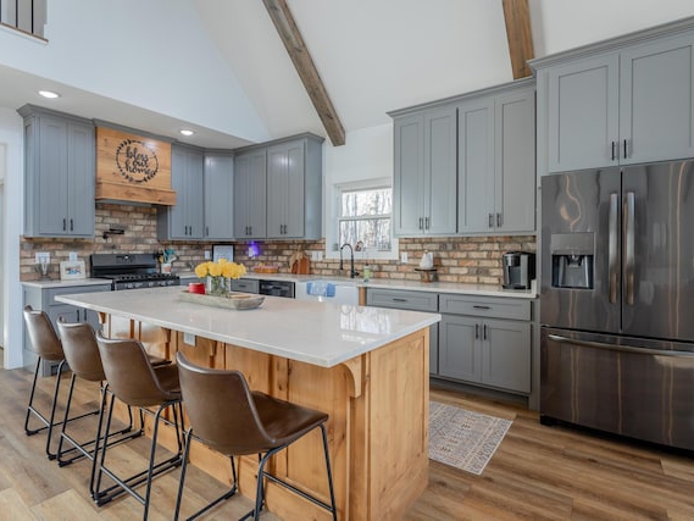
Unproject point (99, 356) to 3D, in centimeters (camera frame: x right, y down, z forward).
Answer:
(-128, 50, 206)

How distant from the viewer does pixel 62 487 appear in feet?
6.92

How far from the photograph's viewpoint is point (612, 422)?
8.54 ft

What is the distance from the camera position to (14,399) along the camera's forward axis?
10.9 ft

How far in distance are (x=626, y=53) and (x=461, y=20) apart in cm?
142

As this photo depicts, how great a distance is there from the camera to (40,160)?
404cm

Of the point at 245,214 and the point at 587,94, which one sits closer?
the point at 587,94

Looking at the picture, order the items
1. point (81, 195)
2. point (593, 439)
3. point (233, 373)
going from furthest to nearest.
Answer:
point (81, 195), point (593, 439), point (233, 373)

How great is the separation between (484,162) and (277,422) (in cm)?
293

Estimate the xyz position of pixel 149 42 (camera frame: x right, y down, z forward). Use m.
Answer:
(-2.02, -2.23, 4.07)

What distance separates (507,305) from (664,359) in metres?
1.02

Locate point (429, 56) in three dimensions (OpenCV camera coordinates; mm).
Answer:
(801, -1965, 3845)

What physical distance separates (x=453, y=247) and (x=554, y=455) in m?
2.15

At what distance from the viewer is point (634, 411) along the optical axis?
253 centimetres

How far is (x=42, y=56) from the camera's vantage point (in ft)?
10.8

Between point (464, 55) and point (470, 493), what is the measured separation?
11.6 feet

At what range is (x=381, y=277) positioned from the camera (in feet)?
15.1

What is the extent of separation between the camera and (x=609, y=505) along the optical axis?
198 cm

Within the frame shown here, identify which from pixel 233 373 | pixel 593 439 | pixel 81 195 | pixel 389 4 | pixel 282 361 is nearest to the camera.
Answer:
pixel 233 373

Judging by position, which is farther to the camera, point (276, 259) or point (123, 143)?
point (276, 259)

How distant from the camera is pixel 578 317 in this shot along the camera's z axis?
272cm

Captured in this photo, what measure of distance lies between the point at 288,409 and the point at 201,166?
15.3 feet

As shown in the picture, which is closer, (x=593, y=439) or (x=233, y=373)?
(x=233, y=373)
